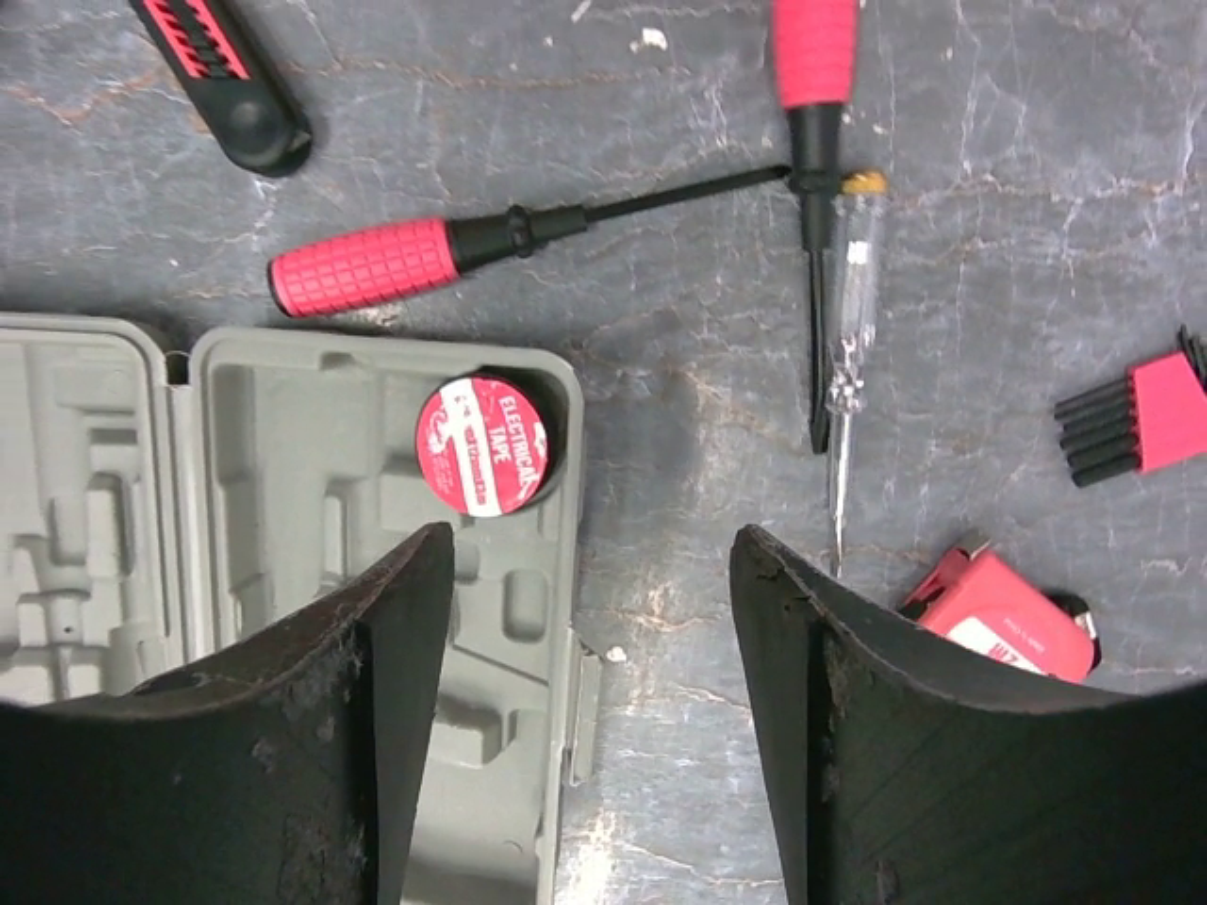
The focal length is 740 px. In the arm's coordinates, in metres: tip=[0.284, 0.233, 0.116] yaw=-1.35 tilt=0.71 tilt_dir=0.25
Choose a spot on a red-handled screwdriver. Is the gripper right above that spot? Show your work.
Red-handled screwdriver: pixel (434, 246)
Spot straight below the gripper: (597, 453)
Error right in the image ≈ -0.047 m
Error up in the image ≈ 0.066 m
Image right, in the arm's axes = (cos(yaw), sin(yaw)) = (cos(-1.35), sin(-1.35)) = (0.219, -0.976)
Image up, in the arm's axes = (-sin(yaw), cos(yaw)) = (0.976, 0.219)
Move = error right · image right + error up · image up = -0.047 · (0.219, -0.976) + 0.066 · (0.976, 0.219) = (0.054, 0.060) m
Target = tip + move = (0.284, 0.233) + (0.054, 0.060) = (0.338, 0.293) m
Length of the move = √(0.054² + 0.060²) = 0.081 m
Lined up (within 0.02 m)? 0.081 ≥ 0.02, so no
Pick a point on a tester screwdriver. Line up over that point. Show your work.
Tester screwdriver: pixel (840, 321)
Spot straight below the gripper: (597, 453)
Error right in the image ≈ 0.079 m
Error up in the image ≈ 0.044 m
Image right, in the arm's axes = (cos(yaw), sin(yaw)) = (cos(-1.35), sin(-1.35)) = (0.219, -0.976)
Image up, in the arm's axes = (-sin(yaw), cos(yaw)) = (0.976, 0.219)
Move = error right · image right + error up · image up = 0.079 · (0.219, -0.976) + 0.044 · (0.976, 0.219) = (0.060, -0.067) m
Target = tip + move = (0.284, 0.233) + (0.060, -0.067) = (0.344, 0.166) m
Length of the move = √(0.060² + (-0.067)²) = 0.090 m
Already lined up (within 0.02 m)? 0.090 ≥ 0.02, so no
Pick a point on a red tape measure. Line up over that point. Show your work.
Red tape measure: pixel (1000, 613)
Spot straight below the gripper: (597, 453)
Error right in the image ≈ 0.132 m
Error up in the image ≈ -0.051 m
Image right, in the arm's axes = (cos(yaw), sin(yaw)) = (cos(-1.35), sin(-1.35)) = (0.219, -0.976)
Image up, in the arm's axes = (-sin(yaw), cos(yaw)) = (0.976, 0.219)
Move = error right · image right + error up · image up = 0.132 · (0.219, -0.976) + (-0.051) · (0.976, 0.219) = (-0.021, -0.140) m
Target = tip + move = (0.284, 0.233) + (-0.021, -0.140) = (0.263, 0.093) m
Length of the move = √((-0.021)² + (-0.140)²) = 0.142 m
Already lined up (within 0.02 m)? 0.142 ≥ 0.02, so no
